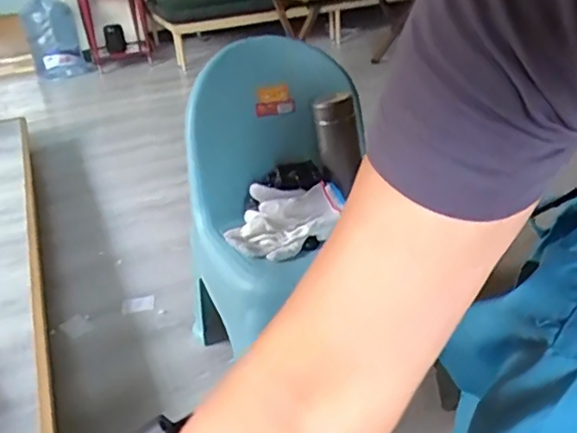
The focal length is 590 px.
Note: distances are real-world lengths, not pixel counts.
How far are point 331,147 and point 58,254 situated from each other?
0.73 m

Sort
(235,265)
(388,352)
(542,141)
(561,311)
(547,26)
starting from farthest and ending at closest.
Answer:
(235,265) → (561,311) → (388,352) → (542,141) → (547,26)

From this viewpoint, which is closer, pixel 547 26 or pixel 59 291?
pixel 547 26

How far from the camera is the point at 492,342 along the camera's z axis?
15.40 inches

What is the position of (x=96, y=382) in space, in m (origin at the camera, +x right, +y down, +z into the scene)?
(-0.334, 0.288, 1.022)

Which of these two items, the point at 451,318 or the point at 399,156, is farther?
the point at 451,318

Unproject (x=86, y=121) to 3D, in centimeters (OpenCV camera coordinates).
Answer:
(-79.1, -37.4, 231.4)

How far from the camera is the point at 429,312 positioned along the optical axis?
282 millimetres

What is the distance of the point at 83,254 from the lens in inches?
53.34

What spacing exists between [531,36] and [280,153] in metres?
0.80

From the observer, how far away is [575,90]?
8.84 inches

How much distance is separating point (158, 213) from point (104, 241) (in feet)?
0.62

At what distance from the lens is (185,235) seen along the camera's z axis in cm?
147.5

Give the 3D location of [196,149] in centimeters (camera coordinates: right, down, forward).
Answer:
(-14.0, -10.2, 89.9)

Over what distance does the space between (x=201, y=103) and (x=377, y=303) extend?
0.66m

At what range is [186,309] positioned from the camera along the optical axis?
1.21 m

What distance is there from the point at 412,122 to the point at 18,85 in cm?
245.8

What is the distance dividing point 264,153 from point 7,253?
58.3 cm

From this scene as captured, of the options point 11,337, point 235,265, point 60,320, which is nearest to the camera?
point 235,265

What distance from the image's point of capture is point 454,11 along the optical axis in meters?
0.23

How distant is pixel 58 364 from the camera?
3.409ft

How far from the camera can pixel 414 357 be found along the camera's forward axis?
0.965ft

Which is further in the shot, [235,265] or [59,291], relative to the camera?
[59,291]
